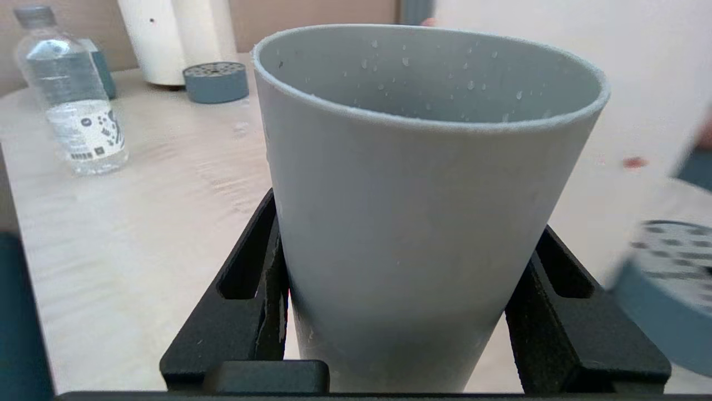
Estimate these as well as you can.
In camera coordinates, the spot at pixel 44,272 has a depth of 35.4cm.
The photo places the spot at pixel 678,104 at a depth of 21.1cm.
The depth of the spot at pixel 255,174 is 51.3cm.
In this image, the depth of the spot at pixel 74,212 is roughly 44.2cm.
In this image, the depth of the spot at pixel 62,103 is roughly 45.0cm.
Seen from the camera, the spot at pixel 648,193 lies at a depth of 24.4cm.
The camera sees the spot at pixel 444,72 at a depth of 11.4cm.
